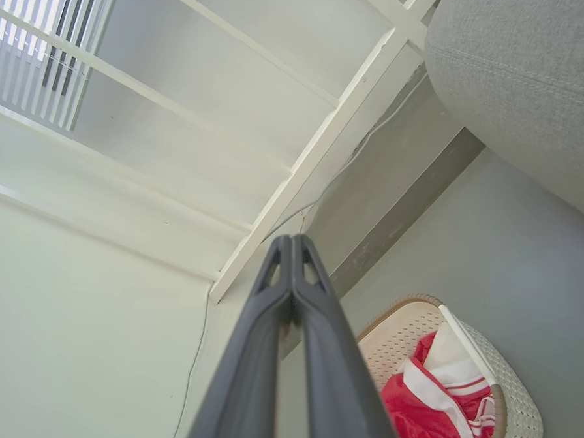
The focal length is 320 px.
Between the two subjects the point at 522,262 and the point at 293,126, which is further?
the point at 293,126

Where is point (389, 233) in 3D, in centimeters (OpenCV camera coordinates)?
(21.3, 3.3, 70.4)

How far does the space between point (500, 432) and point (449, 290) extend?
0.25 meters

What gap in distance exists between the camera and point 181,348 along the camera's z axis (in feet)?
3.02

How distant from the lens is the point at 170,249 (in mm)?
932

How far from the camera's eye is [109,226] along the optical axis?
843mm

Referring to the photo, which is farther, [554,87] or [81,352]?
[81,352]

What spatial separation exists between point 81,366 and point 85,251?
295mm

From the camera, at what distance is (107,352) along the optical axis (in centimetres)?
82.2

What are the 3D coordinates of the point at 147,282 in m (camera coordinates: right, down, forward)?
(-0.411, 0.182, 0.891)

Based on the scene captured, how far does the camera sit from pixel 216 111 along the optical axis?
74.8 cm

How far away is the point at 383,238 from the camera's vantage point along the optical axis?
28.15 inches

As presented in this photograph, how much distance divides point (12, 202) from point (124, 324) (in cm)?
41.7

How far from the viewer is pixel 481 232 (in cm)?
53.1

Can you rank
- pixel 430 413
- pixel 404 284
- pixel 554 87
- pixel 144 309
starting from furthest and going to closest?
pixel 144 309 > pixel 404 284 > pixel 430 413 > pixel 554 87

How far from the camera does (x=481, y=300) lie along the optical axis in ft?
1.59

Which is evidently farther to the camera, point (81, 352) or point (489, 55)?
point (81, 352)

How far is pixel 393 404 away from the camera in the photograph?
1.504ft

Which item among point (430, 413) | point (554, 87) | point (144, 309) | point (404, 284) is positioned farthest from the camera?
point (144, 309)

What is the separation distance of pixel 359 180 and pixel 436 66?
1.277 feet

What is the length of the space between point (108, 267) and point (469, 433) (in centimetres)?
86.0

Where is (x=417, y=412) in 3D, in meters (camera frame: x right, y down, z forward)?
(0.172, 0.267, 0.437)

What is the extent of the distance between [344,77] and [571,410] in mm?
676
